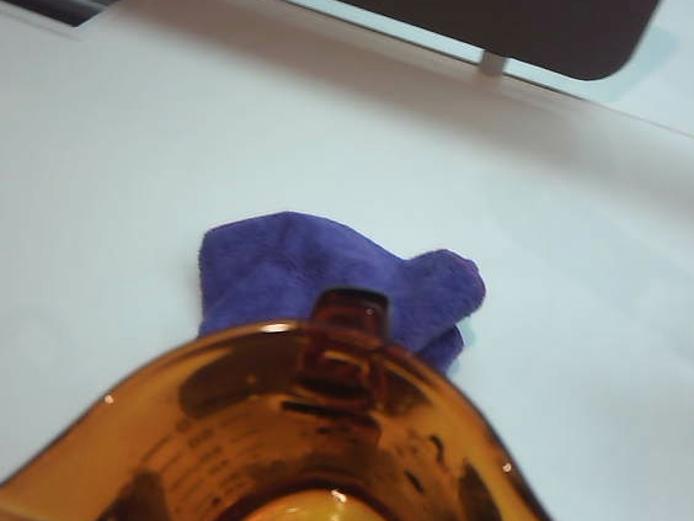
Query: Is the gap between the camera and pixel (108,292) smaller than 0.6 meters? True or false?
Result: True.
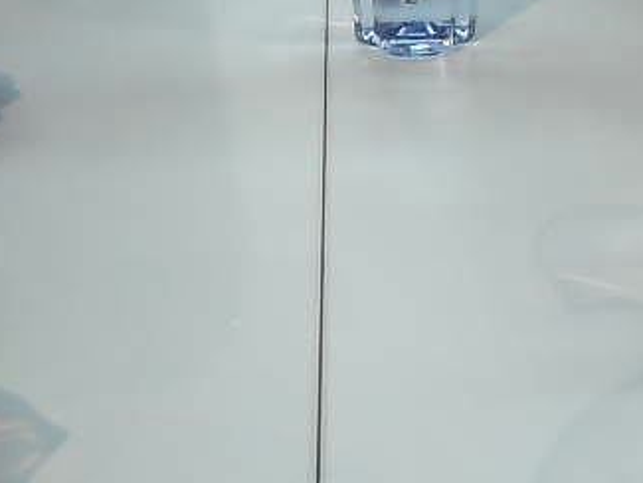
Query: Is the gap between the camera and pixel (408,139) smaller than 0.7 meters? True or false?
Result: True.
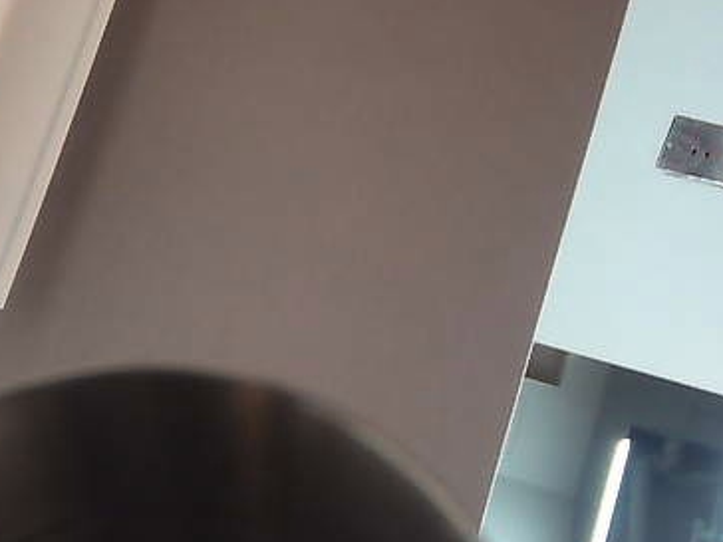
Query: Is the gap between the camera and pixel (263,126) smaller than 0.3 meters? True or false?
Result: False.
